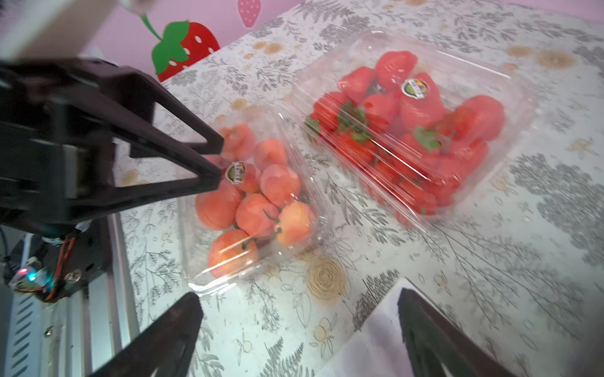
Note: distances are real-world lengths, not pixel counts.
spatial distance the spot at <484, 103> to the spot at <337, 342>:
24.1 cm
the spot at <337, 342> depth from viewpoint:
18.1 cm
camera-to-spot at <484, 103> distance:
19.6 cm
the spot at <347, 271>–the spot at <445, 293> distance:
8.4 cm
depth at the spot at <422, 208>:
17.1 cm
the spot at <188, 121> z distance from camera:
15.8 cm
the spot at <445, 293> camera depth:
18.3 cm
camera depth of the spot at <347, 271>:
20.7 cm
